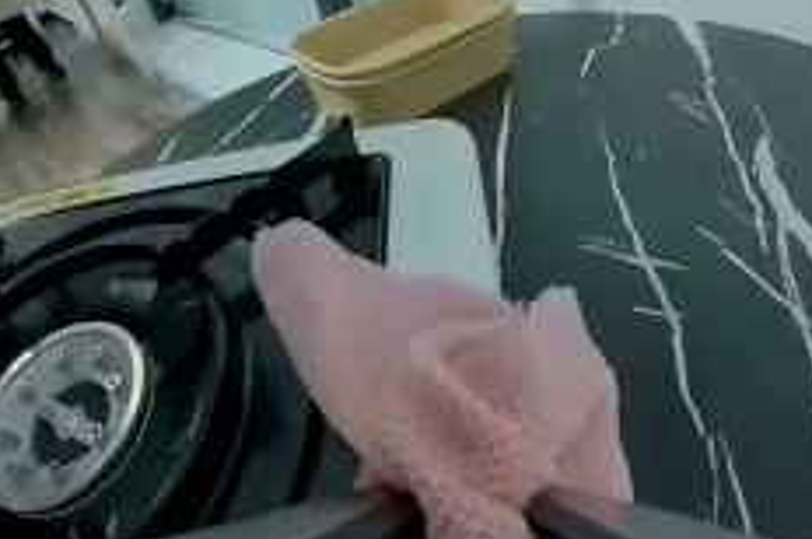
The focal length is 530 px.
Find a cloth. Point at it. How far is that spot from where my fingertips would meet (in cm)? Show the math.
Where the fingertips would meet: at (453, 478), depth ≈ 10.7 cm
Cloth: at (446, 383), depth ≈ 9.6 cm
Ahead = object depth - fingertip depth = 9.6 - 10.7 = -1.1 cm
Right of the fingertips ≈ 0.0 cm
Down from the fingertips ≈ -2.4 cm
Straight-line distance = sqrt(ahead^2 + right^2 + down^2) = sqrt((-1.1)^2 + 0.0^2 + (-2.4)^2) = 2.6 cm
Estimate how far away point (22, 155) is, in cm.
204.5
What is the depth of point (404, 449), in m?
0.093
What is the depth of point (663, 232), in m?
0.276
